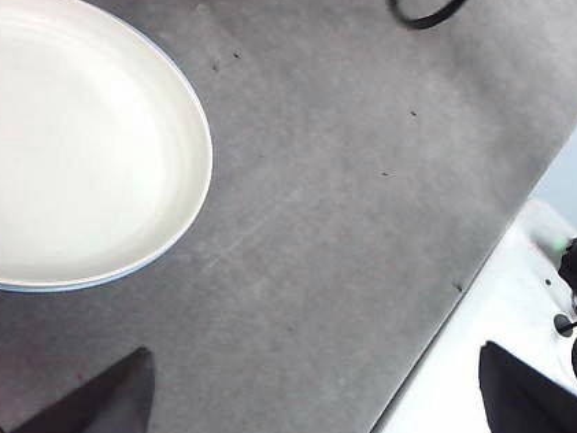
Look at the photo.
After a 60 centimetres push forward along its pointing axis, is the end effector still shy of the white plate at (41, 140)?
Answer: no
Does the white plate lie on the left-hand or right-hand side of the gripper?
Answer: left
